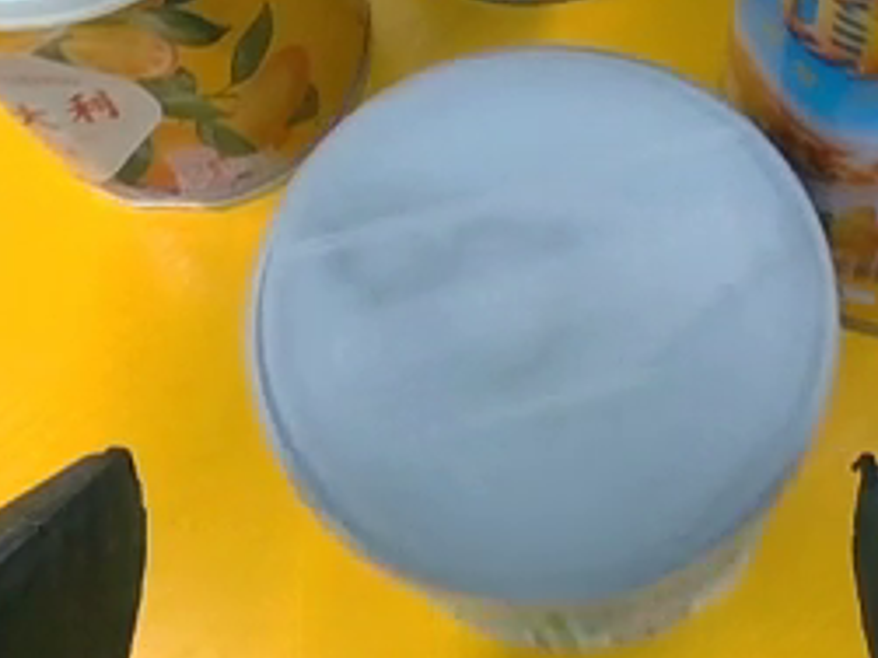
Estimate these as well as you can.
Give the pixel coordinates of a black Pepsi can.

no black Pepsi can in this image

